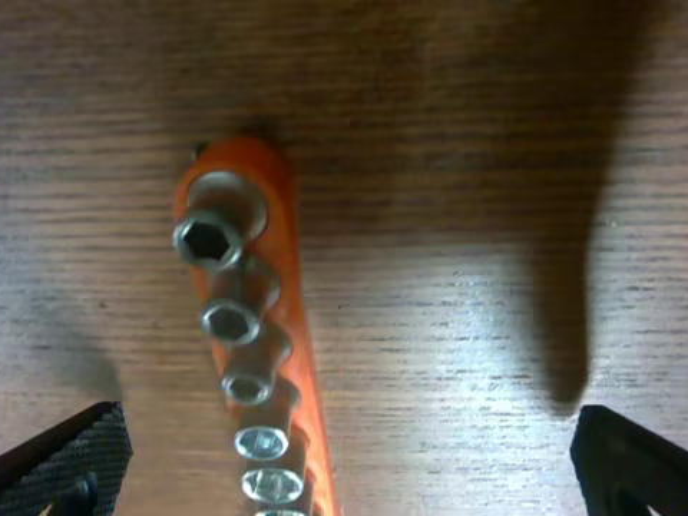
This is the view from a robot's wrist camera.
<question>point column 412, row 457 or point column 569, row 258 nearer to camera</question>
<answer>Pretty sure it's point column 569, row 258.</answer>
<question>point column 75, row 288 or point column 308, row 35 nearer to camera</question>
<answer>Pretty sure it's point column 308, row 35.</answer>
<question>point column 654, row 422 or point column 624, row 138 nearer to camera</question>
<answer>Pretty sure it's point column 624, row 138.</answer>
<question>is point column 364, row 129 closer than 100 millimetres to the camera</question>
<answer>yes</answer>
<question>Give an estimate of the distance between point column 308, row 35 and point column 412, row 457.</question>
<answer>About 94 millimetres apart.</answer>
